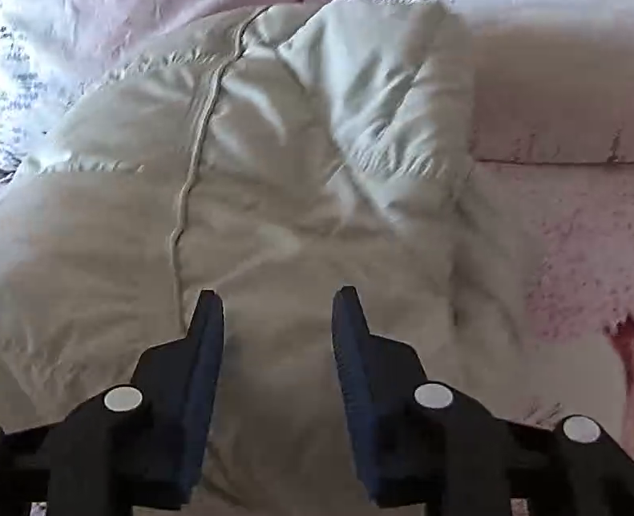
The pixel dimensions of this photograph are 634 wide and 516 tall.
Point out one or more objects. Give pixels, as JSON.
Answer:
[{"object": "jacket", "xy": [264, 171]}]

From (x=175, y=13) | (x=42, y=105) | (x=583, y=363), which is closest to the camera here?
(x=583, y=363)

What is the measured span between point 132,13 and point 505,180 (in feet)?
1.209

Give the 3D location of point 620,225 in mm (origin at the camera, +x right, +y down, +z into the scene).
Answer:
(214, -15, 304)

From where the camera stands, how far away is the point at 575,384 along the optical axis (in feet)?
0.790

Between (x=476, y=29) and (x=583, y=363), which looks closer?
(x=583, y=363)

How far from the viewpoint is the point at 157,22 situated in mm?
411

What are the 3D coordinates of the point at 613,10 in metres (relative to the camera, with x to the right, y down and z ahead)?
(0.220, -0.167, 0.281)

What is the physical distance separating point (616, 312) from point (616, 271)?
0.105 ft

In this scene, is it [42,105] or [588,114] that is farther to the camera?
[42,105]

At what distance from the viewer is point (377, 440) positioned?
8.0 centimetres

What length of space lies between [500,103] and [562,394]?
22.8 centimetres

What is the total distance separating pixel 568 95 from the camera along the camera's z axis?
33.7cm

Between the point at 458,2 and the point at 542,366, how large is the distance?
0.266 meters

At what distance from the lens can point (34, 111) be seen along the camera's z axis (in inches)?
19.32

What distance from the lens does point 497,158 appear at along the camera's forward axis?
0.383m

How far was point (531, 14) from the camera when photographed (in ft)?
1.021

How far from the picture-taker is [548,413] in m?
0.235
